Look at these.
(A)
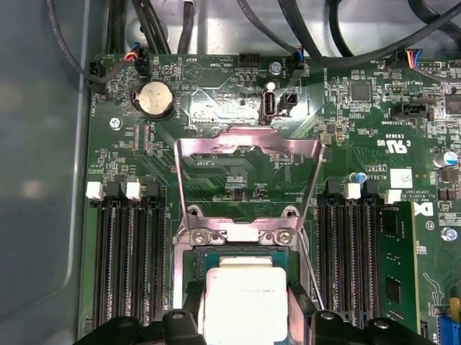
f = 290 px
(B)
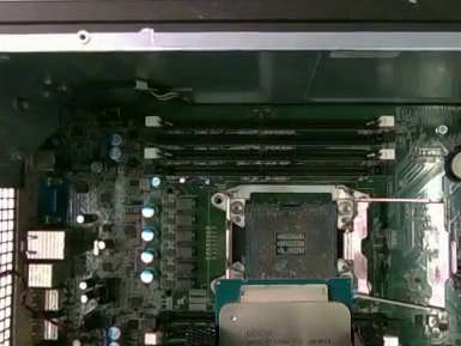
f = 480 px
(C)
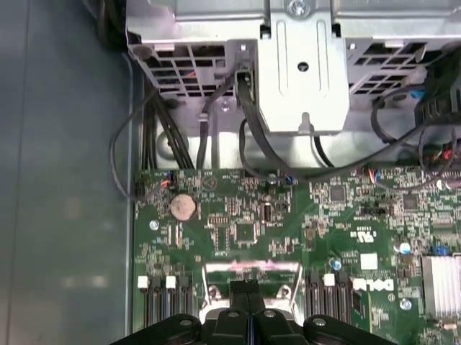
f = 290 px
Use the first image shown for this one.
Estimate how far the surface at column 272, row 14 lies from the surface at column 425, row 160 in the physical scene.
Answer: Somewhere around 13.5 cm.
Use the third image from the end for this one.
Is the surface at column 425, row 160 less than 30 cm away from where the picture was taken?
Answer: Yes.
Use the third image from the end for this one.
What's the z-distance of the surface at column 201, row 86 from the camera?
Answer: I'd say 17.1 cm.
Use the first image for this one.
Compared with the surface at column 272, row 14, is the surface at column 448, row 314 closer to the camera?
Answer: Yes.
